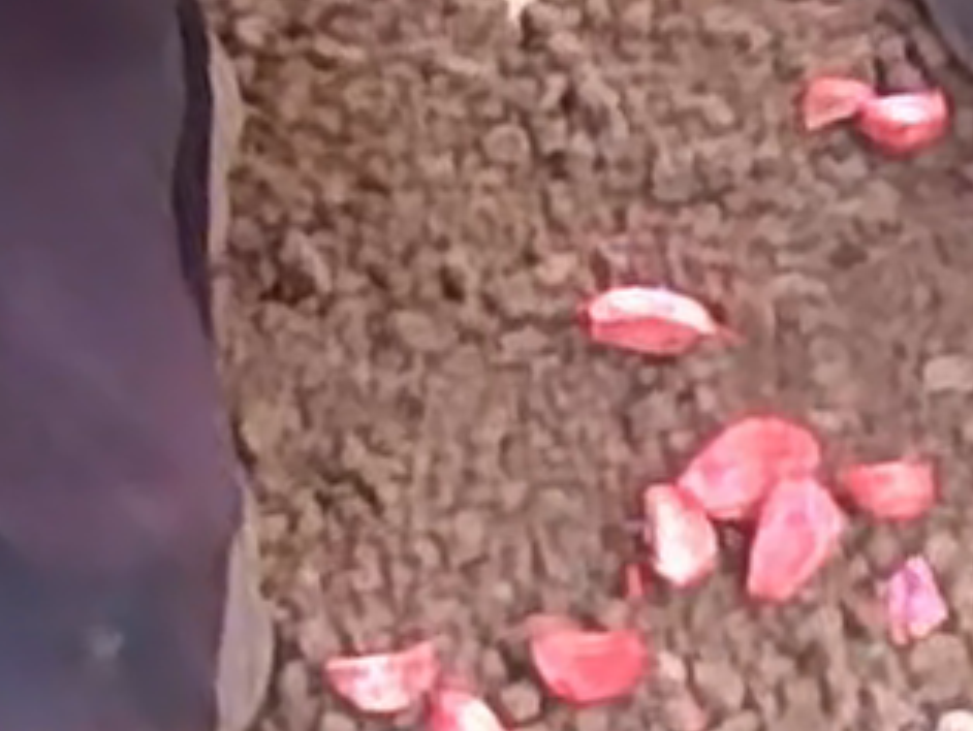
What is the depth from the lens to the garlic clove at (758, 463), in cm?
63.9
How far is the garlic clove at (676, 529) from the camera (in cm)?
62.6
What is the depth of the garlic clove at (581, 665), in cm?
60.6
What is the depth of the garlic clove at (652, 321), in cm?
66.1
